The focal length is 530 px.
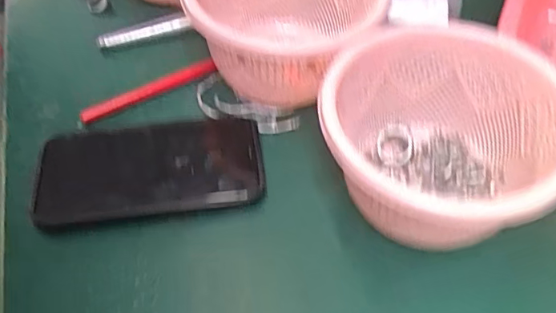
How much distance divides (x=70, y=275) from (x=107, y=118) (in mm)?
134

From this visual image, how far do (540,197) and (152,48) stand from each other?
340 millimetres

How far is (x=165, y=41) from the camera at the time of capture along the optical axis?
0.472 m

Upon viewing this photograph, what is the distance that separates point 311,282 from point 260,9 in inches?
9.60

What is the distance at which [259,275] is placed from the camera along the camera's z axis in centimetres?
33.6

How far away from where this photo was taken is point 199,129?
0.395 metres

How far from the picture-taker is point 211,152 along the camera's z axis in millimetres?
377

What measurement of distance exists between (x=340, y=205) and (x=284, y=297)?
7.5cm

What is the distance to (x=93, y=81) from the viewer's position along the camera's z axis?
458 millimetres

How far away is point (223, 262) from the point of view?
33.9 centimetres

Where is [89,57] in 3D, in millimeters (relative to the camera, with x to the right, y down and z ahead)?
(-169, -89, 471)

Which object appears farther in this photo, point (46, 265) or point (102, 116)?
point (102, 116)

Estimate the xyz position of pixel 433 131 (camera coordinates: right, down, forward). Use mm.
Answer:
(119, -19, 402)

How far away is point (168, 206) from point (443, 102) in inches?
8.40

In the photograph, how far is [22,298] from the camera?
1.069 ft

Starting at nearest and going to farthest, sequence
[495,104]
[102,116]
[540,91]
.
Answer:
[540,91] → [495,104] → [102,116]

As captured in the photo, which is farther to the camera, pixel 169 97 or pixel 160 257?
pixel 169 97

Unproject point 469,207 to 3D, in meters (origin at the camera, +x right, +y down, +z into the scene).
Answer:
(0.098, 0.026, 0.268)

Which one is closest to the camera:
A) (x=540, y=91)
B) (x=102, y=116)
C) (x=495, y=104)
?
(x=540, y=91)

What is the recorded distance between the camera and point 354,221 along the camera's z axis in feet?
1.172

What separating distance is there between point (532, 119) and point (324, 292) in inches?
6.84

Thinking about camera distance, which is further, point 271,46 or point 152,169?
point 152,169

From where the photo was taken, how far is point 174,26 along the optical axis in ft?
1.539
